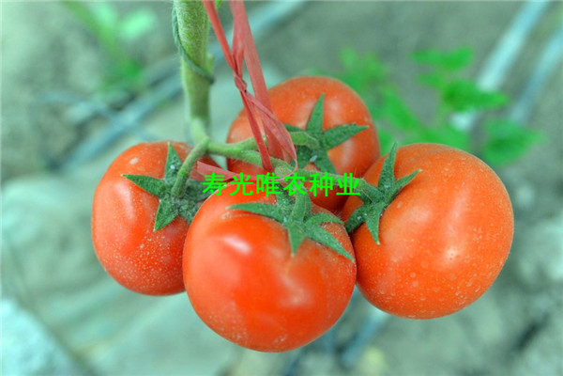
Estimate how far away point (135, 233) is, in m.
0.240
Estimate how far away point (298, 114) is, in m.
0.244
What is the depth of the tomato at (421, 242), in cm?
24.5
